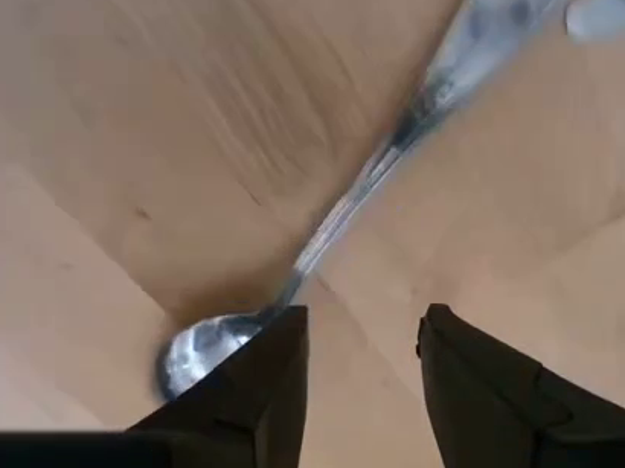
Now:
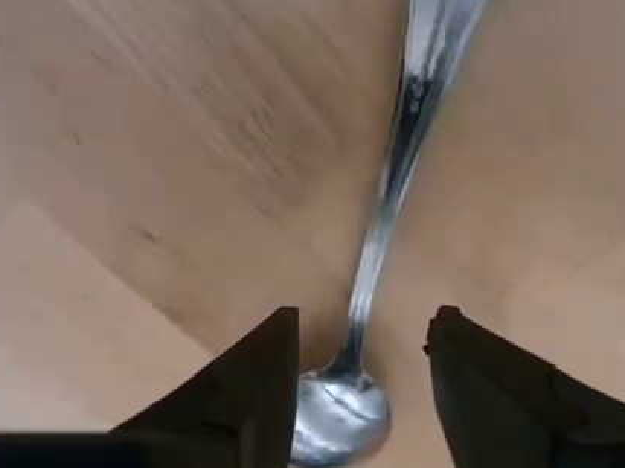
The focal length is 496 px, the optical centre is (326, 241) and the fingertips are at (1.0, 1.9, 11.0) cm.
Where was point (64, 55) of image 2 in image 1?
[86, 32]
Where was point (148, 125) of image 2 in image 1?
[158, 108]
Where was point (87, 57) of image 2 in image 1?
[109, 37]
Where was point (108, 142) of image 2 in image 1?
[116, 120]
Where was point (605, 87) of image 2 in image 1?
[556, 128]
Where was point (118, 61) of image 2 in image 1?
[138, 44]
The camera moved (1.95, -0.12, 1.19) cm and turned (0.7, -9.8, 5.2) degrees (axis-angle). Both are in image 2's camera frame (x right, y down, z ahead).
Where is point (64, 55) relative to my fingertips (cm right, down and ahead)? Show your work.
In image 1: (86, 32)
Lens distortion: small
Without the rotation = (86, 32) rotated by (-0.7, 9.8, -5.2) degrees = (168, 70)
Parallax in x = 168 - 64 = 104 px
Pixels from centre = 168 - 326 = -158 px
Depth = (focal length * move right - pixels from centre * move ahead) / parallax = (496 * 1.95 - (-158) * 1.19) / 104 = (967.2 - (-188.02)) / 104 = 1155.22 / 104 = 11.1 cm
Right of the camera = (x - centre x) * depth / focal length = (64 - 326) * 11.1 / 496 = -5.9 cm
Down from the camera = (y - centre y) * depth / focal length = (55 - 241) * 11.1 / 496 = -4.2 cm
From the fingertips = (right, down, depth) - fingertips = (-5.9, -4.2, 11.1) - (1.0, 1.9, 11.0) = (-6.9, -6.1, 0.1) cm
Between the fingers? no
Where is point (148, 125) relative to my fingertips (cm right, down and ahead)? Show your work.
In image 1: (158, 108)
Lens distortion: small
Without the rotation = (158, 108) rotated by (-0.7, 9.8, -5.2) degrees = (238, 131)
Parallax in x = 238 - 148 = 90 px
Pixels from centre = 238 - 326 = -88 px
Depth = (focal length * move right - pixels from centre * move ahead) / parallax = (496 * 1.95 - (-88) * 1.19) / 90 = (967.2 - (-104.72)) / 90 = 1071.92 / 90 = 11.9 cm
Right of the camera = (x - centre x) * depth / focal length = (148 - 326) * 11.9 / 496 = -4.3 cm
Down from the camera = (y - centre y) * depth / focal length = (125 - 241) * 11.9 / 496 = -2.8 cm
From the fingertips = (right, down, depth) - fingertips = (-4.3, -2.8, 11.9) - (1.0, 1.9, 11.0) = (-5.3, -4.7, 0.9) cm
Between the fingers? no
